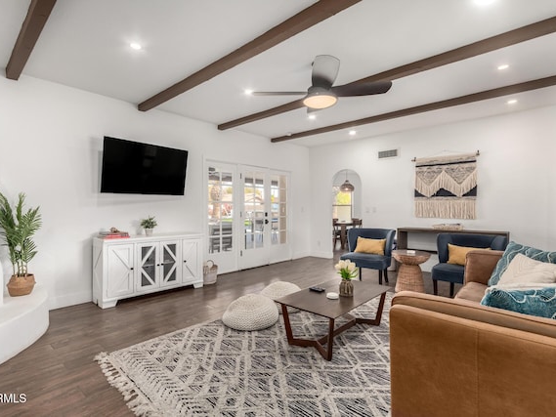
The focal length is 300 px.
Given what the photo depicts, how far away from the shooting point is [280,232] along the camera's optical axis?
694 centimetres

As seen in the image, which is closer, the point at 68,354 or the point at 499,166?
the point at 68,354

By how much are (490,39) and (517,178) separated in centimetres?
311

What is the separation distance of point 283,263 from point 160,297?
10.2 feet

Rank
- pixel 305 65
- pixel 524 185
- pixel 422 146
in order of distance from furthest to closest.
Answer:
pixel 422 146
pixel 524 185
pixel 305 65

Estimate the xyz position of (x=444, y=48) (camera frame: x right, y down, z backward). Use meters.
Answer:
(1.60, -1.54, -2.96)

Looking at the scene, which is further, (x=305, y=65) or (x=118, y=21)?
(x=305, y=65)

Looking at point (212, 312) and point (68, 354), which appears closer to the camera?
point (68, 354)

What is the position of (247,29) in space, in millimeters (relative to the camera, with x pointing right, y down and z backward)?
(-265, -1545, -2603)

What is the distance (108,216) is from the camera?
413cm

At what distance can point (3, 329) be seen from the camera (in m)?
2.36

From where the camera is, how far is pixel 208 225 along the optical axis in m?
5.41

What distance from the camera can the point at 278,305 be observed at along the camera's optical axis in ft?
12.1

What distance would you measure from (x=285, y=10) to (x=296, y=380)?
2768 mm

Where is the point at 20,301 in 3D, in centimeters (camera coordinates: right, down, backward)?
(-251, 90, -286)

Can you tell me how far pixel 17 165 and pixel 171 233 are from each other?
2.00 m

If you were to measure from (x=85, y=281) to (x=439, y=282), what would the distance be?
534 centimetres

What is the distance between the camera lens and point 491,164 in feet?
17.1

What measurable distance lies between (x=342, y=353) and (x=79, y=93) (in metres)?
4.33

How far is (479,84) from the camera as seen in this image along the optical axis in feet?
12.6

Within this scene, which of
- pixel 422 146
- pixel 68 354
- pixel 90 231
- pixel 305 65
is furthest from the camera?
pixel 422 146

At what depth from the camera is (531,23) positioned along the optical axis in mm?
2579

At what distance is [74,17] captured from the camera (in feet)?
7.90
